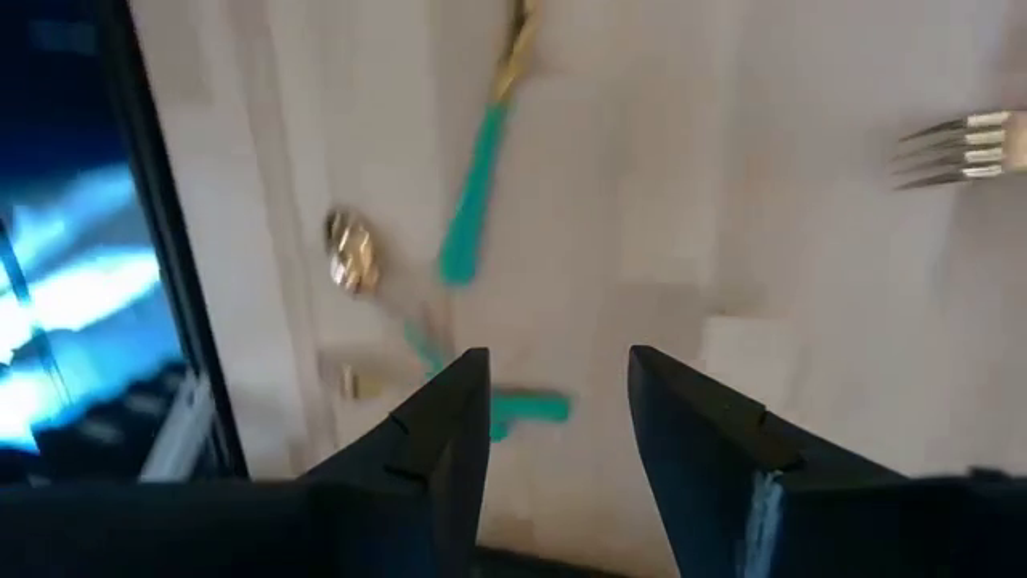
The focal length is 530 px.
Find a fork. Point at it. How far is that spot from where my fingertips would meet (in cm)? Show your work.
Where the fingertips would meet: pixel (563, 376), depth ≈ 10.9 cm
Fork: pixel (974, 146), depth ≈ 20.9 cm
Forward = object depth − fingertip depth = 20.9 − 10.9 = 10.0 cm
Right of the fingertips ≈ 17.6 cm
Down from the fingertips ≈ -7.5 cm
Distance = √(forward² + right² + down²) = √(10.0² + 17.6² + (-7.5)²) = 21.6 cm
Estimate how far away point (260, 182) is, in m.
0.31
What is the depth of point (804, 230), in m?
0.24
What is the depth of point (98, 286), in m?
0.38
